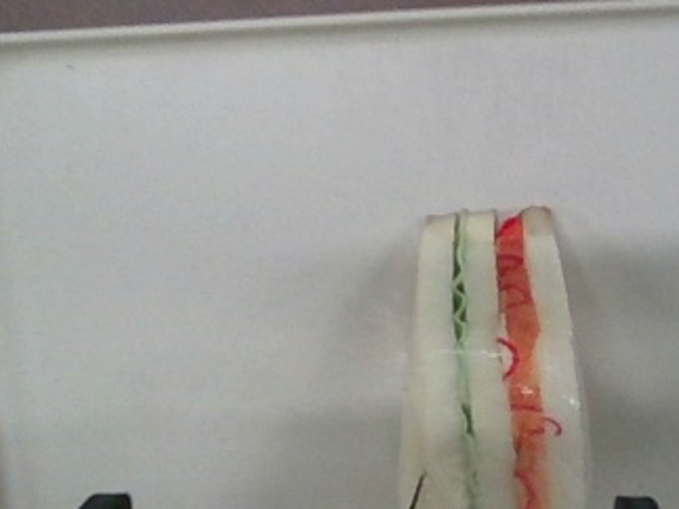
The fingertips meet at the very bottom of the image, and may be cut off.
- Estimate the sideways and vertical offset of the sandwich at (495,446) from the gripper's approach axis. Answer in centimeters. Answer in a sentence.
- To center the sandwich at (495,446) on the tool axis, the gripper moves 2.9 centimeters right and 2.1 centimeters down.
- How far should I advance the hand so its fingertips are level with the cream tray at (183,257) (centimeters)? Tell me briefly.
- 14.8 centimeters or so.
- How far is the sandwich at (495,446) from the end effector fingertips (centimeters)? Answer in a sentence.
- I estimate 8.6 centimeters.
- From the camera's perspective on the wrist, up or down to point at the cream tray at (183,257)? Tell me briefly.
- Direction: up.
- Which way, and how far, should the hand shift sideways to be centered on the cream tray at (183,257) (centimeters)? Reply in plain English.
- 8.3 centimeters left to line up with the cream tray at (183,257).
